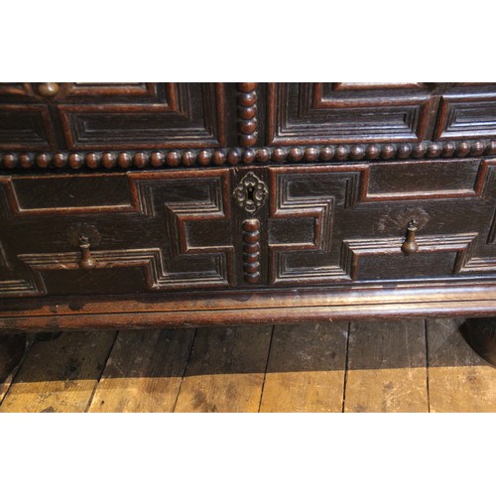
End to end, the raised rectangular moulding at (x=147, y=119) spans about 0.8 ft.
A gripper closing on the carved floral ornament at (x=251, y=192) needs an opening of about 0.2 ft.
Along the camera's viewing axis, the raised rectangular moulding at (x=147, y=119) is 4.9 ft out.
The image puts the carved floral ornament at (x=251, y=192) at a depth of 5.2 ft.
